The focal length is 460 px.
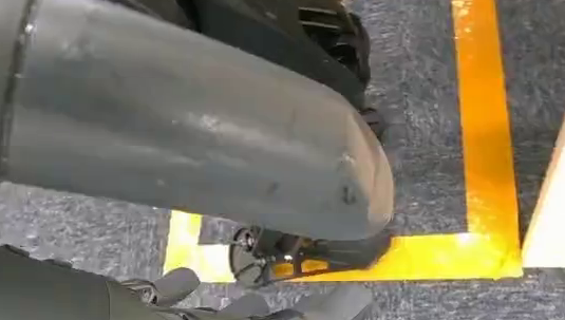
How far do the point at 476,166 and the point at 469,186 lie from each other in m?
0.030

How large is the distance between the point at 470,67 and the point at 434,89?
5.8 cm

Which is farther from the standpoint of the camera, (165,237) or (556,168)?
(165,237)

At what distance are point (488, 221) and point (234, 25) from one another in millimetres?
474

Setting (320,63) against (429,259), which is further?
(429,259)

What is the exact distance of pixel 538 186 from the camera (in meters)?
0.582

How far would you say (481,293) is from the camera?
553mm

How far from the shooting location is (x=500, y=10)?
27.72 inches

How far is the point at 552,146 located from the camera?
1.957 ft

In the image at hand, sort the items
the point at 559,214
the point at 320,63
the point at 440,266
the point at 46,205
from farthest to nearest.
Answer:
1. the point at 46,205
2. the point at 440,266
3. the point at 559,214
4. the point at 320,63

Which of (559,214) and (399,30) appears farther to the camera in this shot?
(399,30)

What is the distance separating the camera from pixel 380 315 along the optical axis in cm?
57.6

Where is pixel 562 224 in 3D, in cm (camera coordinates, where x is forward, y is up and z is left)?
(42.9, -5.9, -25.3)

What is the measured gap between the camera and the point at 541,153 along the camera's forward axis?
59.8 centimetres

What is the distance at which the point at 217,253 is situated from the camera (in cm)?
68.1

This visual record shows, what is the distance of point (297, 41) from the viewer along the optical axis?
0.822 ft

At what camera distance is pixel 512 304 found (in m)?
0.537

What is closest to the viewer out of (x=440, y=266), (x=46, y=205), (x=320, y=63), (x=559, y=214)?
(x=320, y=63)

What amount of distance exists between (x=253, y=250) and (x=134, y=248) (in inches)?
9.05

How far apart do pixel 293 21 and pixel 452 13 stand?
558 millimetres

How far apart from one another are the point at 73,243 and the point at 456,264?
609 millimetres

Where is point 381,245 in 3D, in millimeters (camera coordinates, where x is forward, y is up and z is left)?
(607, -113, -129)

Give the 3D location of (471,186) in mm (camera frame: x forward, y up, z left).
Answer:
(608, -35, -243)
